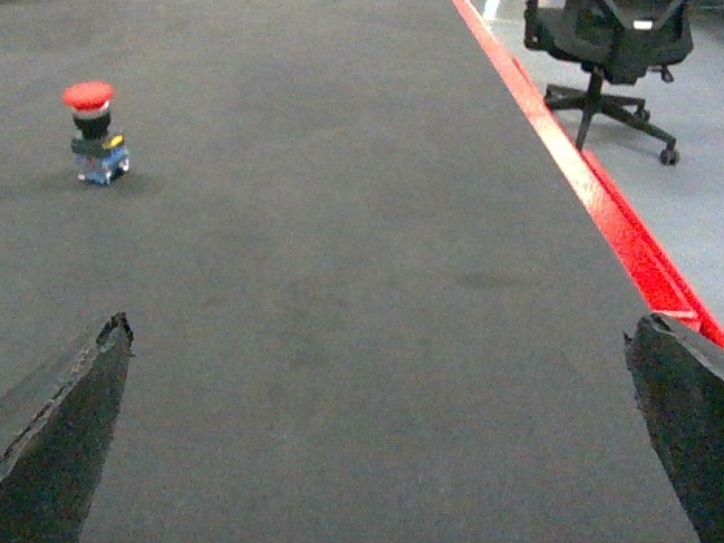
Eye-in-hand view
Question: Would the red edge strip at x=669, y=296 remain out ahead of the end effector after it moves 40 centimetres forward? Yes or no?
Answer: No

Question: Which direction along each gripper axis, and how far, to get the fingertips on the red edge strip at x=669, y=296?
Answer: Move the gripper 22.2 centimetres right, 19.8 centimetres down and 25.2 centimetres forward.

